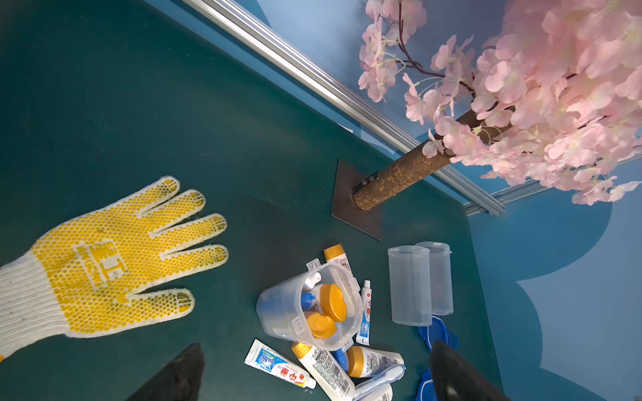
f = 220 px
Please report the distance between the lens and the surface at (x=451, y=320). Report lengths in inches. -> 22.2 in
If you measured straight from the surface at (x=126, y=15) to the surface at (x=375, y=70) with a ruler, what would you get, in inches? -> 15.0 in
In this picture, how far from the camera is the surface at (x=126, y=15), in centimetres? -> 33.9 cm
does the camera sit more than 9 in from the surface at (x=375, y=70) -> yes
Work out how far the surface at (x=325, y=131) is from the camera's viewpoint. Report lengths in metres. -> 0.505 m
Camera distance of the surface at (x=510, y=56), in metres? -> 0.216 m
